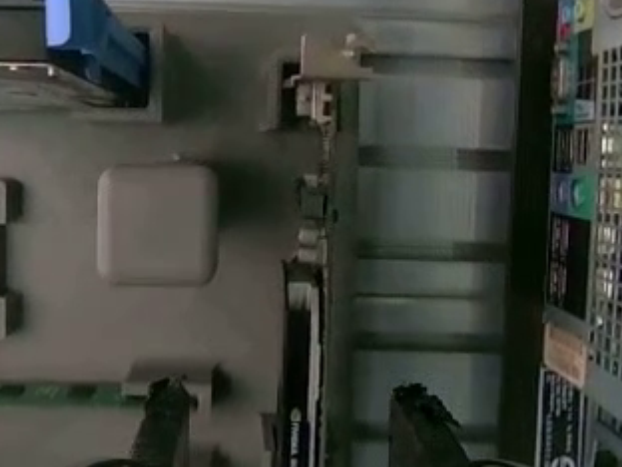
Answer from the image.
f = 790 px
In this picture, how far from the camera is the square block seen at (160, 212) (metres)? 0.190 m
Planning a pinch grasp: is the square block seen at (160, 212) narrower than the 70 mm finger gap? yes
